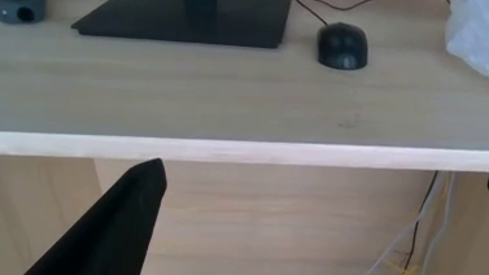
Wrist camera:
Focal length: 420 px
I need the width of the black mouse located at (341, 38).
5.0 cm
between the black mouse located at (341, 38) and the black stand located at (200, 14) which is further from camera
The black stand
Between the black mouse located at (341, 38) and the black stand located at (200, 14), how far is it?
19.3 cm
